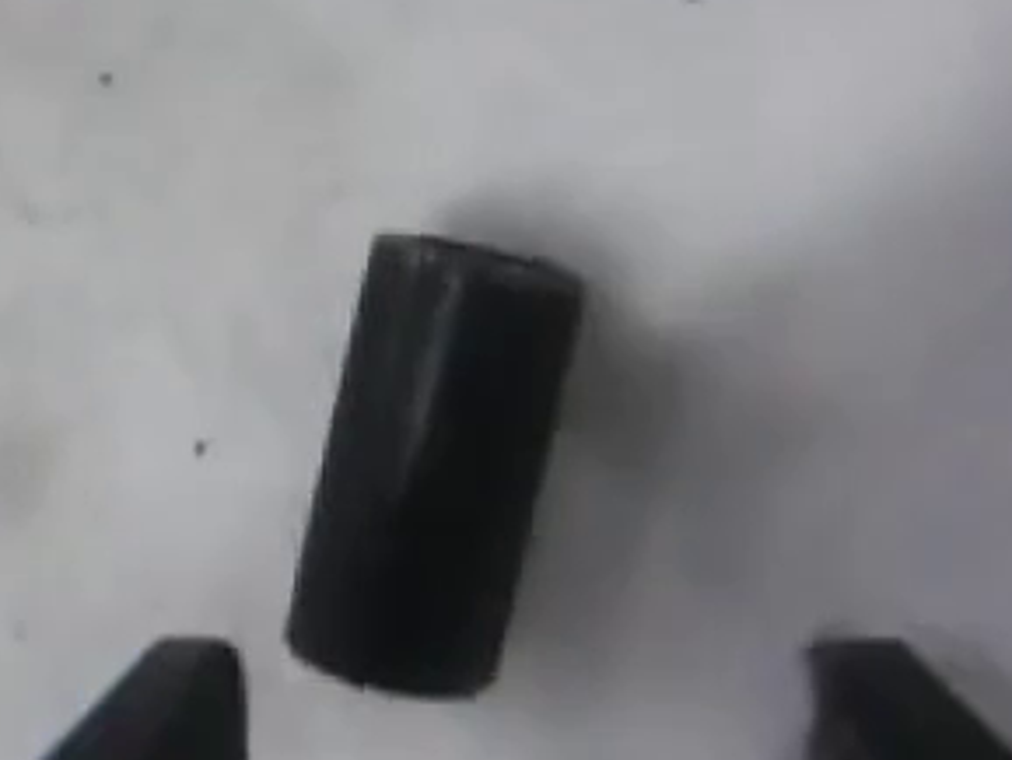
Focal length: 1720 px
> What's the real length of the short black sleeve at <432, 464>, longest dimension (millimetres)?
close to 34 millimetres
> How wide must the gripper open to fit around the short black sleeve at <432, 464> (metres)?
Something like 0.016 metres.
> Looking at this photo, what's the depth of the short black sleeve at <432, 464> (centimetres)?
13.0 centimetres from the camera.
